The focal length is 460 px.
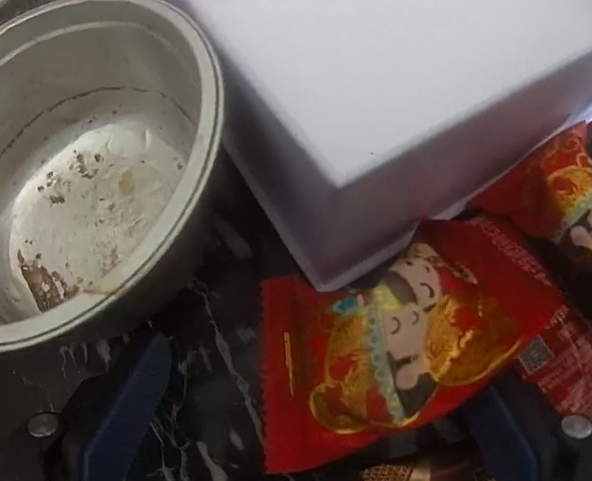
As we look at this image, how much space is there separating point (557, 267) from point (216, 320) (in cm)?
9.5

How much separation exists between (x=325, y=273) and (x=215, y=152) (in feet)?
0.17

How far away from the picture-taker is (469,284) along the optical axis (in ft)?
0.32

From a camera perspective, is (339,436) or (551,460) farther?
(339,436)

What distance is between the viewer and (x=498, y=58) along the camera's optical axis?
160mm

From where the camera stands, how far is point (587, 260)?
97mm

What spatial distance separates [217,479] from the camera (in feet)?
0.36

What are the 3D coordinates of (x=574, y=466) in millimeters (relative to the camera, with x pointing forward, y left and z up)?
(61, -47, -40)

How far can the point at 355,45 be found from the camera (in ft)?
0.53

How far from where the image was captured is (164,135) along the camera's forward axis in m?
0.14

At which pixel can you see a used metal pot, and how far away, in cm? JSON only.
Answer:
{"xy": [48, 176], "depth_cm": 14.1}

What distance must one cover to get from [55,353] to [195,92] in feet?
0.29

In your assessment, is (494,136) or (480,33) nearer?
(494,136)

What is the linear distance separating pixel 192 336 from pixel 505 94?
0.10 meters

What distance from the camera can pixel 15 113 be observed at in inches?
4.84

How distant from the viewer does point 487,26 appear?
0.17 m

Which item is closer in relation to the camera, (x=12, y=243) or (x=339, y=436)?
(x=339, y=436)

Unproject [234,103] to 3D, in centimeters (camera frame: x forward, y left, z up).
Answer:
(10.2, 1.5, 3.2)
